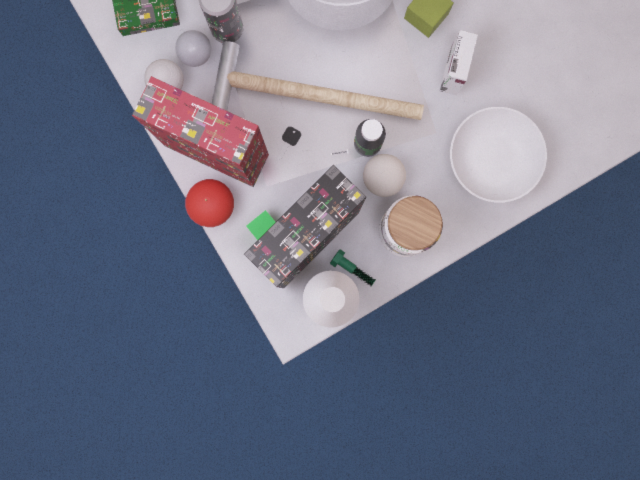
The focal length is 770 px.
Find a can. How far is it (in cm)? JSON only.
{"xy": [223, 19], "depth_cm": 113.7}
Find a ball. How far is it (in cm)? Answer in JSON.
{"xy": [193, 48], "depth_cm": 119.2}
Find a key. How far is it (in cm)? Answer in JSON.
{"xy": [289, 139], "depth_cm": 123.5}
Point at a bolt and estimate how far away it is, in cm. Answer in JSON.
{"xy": [351, 267], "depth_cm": 120.4}
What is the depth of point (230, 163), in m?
1.05
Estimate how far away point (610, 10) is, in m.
1.25
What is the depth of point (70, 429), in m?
1.90
